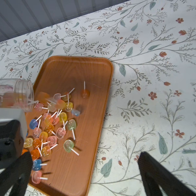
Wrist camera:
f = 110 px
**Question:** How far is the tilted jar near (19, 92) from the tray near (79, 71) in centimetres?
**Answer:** 17.6 cm

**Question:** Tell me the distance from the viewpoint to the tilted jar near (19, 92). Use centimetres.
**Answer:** 15.2 cm

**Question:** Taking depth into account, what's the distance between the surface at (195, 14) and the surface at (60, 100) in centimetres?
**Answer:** 40.1 cm

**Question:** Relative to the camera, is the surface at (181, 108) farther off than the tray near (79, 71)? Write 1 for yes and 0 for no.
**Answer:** 0

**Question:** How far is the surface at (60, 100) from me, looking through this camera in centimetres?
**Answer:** 28.0 cm

